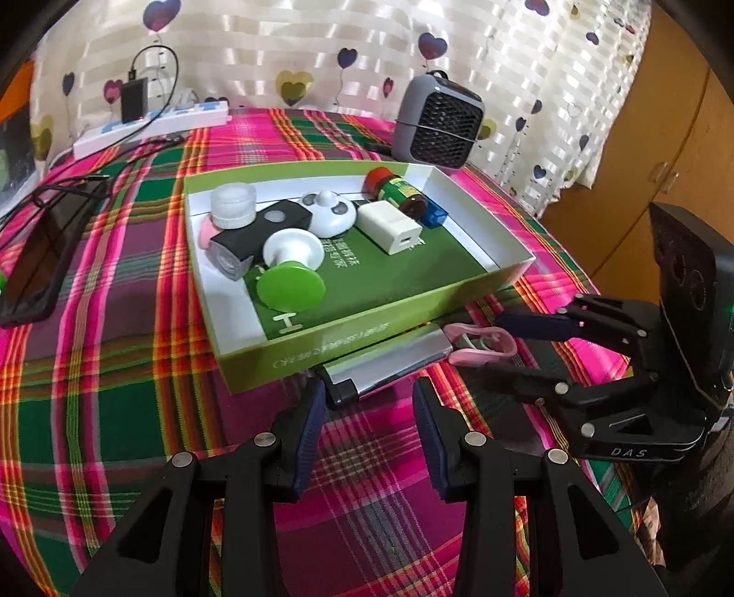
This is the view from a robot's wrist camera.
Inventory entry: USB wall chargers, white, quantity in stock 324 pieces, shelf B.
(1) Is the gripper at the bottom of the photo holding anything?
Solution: No, its jaws are open and nothing is gripped between them.
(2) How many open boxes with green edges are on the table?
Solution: There is one open box with green edges on the table.
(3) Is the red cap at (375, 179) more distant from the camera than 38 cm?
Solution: no
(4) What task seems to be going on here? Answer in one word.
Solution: Tidying
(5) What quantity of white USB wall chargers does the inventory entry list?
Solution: 324 pieces
